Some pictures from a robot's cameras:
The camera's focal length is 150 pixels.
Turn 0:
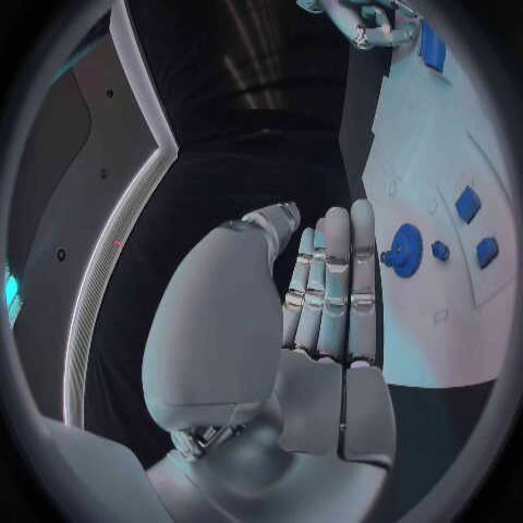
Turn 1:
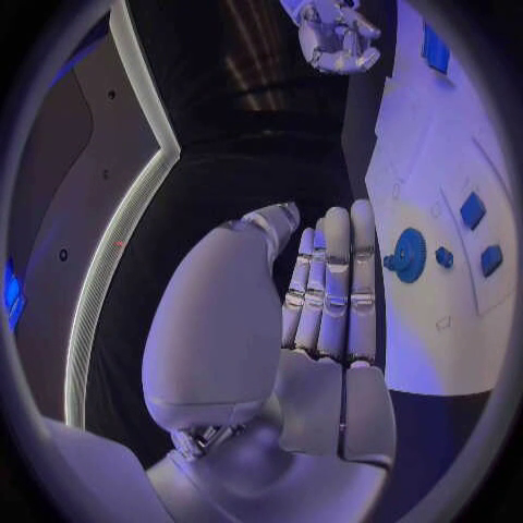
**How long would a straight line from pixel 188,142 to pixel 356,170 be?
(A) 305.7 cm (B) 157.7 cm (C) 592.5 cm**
B

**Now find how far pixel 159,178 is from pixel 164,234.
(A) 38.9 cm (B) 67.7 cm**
B

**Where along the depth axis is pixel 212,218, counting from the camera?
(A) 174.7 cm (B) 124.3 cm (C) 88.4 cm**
C

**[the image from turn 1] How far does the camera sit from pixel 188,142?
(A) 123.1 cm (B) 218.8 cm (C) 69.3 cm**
A

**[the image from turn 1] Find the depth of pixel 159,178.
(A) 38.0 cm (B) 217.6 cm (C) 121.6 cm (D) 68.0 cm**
C

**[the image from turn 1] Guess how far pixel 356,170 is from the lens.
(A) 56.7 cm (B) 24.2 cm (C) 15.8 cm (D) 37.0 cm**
D

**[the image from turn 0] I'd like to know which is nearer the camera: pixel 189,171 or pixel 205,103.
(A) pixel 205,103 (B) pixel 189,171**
A

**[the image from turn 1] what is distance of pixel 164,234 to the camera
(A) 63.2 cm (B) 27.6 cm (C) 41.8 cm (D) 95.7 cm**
D

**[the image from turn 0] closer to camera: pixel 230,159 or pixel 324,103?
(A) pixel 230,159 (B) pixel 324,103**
B

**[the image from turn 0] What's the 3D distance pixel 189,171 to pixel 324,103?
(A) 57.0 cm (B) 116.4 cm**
B

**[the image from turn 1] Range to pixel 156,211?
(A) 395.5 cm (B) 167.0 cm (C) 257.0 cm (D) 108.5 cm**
D

